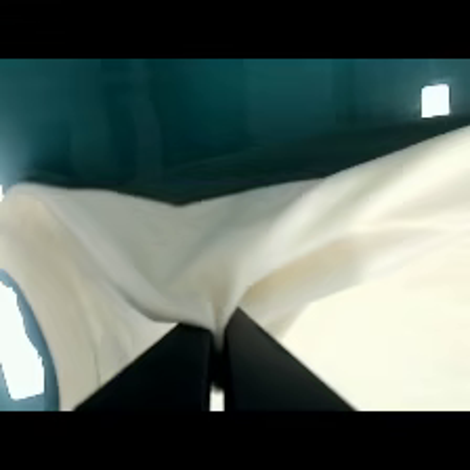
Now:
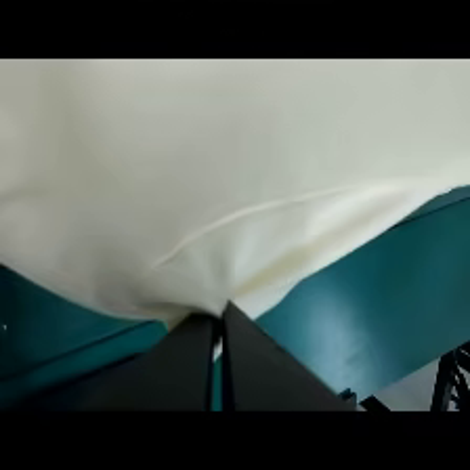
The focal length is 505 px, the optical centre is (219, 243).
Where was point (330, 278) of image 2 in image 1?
out of view
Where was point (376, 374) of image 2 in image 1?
out of view
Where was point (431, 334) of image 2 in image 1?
out of view
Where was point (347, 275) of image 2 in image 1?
out of view
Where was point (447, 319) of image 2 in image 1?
out of view
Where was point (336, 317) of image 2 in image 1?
out of view
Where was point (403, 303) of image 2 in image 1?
out of view
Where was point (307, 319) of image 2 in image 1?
out of view
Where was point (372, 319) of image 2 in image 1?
out of view
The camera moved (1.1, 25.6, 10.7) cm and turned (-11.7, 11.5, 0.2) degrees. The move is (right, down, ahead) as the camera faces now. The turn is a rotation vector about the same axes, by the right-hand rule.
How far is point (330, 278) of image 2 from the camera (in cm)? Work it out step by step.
In image 1: out of view, so can't triangulate
Depth by eye: about 42.3 cm
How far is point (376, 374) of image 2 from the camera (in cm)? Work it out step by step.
In image 1: out of view, so can't triangulate
Depth by eye: about 49.3 cm
